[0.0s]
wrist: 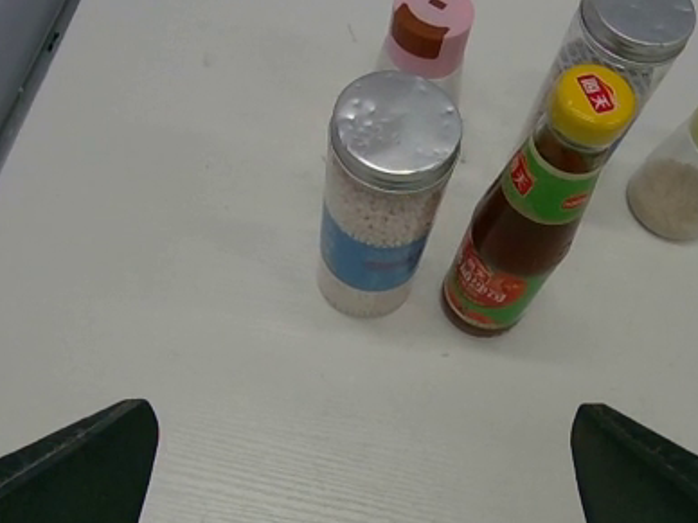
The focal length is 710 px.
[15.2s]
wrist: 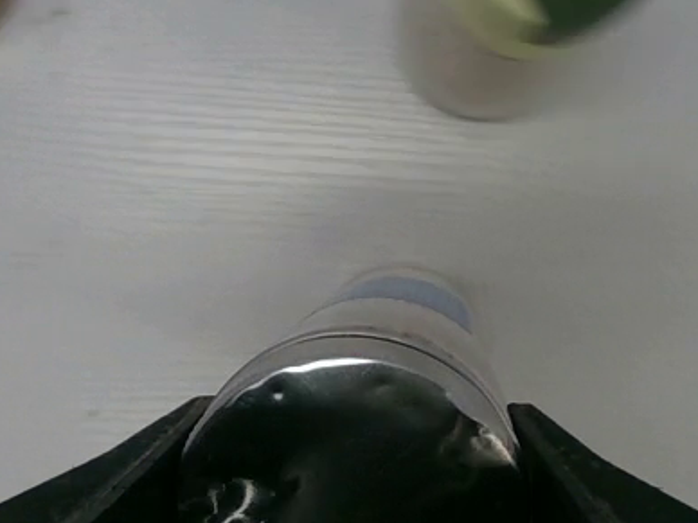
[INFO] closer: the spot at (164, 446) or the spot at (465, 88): spot at (164, 446)
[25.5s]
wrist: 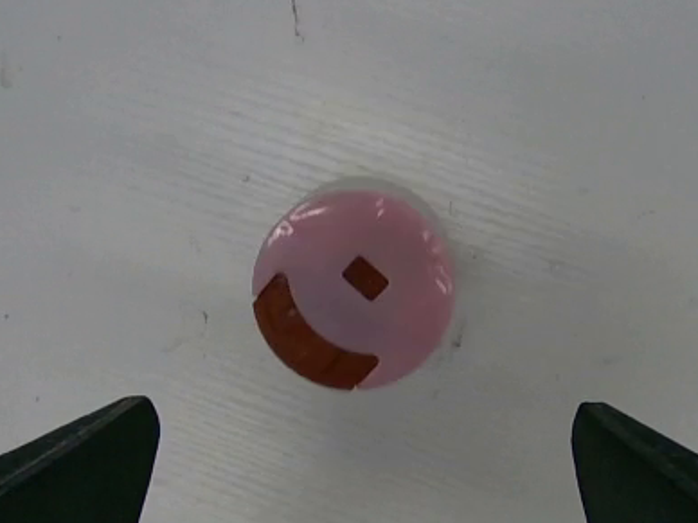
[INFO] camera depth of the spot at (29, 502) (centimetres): 10
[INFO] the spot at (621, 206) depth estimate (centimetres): 26
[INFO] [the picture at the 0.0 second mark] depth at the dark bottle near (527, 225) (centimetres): 32
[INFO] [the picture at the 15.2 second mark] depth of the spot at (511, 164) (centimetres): 26
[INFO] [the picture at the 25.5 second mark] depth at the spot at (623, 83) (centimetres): 26
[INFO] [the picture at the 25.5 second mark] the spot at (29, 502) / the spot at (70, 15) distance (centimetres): 22
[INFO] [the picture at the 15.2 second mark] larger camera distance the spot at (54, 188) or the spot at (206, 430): spot at (54, 188)
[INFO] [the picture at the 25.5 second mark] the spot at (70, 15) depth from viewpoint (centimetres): 27
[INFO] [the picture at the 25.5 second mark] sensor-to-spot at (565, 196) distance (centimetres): 27
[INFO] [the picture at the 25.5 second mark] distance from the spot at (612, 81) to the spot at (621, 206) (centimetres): 5
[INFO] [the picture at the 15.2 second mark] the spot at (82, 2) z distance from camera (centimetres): 25
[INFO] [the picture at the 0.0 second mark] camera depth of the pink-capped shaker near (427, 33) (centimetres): 39
